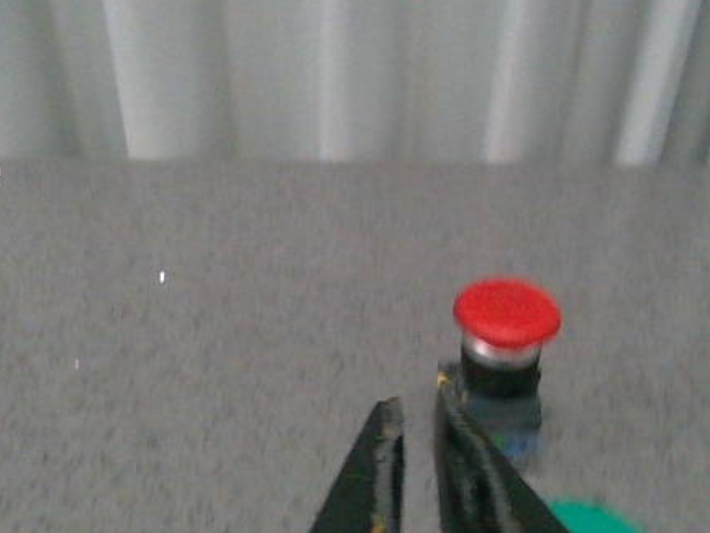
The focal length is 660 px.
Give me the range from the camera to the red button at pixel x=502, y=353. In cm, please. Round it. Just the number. 23
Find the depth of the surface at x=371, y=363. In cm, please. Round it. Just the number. 33
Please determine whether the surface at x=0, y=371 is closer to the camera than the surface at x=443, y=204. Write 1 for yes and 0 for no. 1
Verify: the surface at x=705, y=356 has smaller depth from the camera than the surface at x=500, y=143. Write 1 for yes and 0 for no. 1
